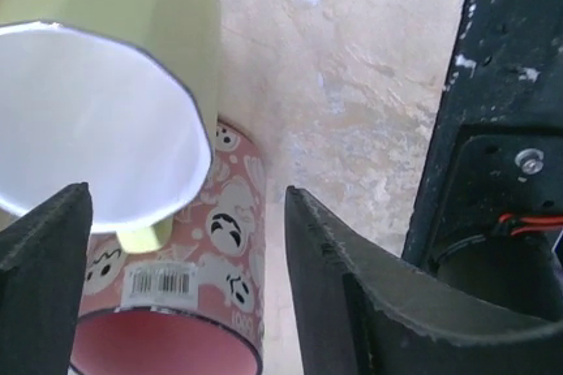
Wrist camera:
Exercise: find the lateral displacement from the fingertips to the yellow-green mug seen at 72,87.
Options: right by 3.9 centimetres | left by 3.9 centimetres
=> left by 3.9 centimetres
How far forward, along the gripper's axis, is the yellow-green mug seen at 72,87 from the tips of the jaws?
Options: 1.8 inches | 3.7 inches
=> 1.8 inches
